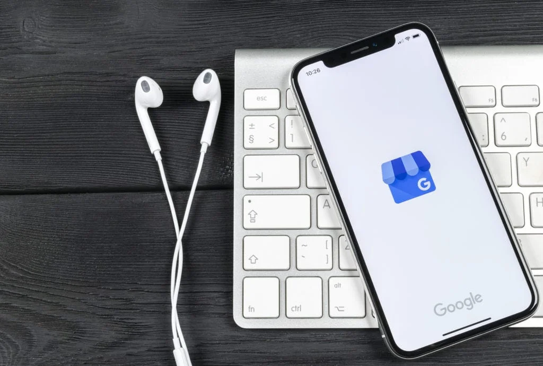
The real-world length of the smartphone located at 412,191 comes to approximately 13.9 cm.
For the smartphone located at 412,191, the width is 6.7 cm.
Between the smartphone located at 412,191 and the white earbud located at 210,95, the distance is 10.1 cm.
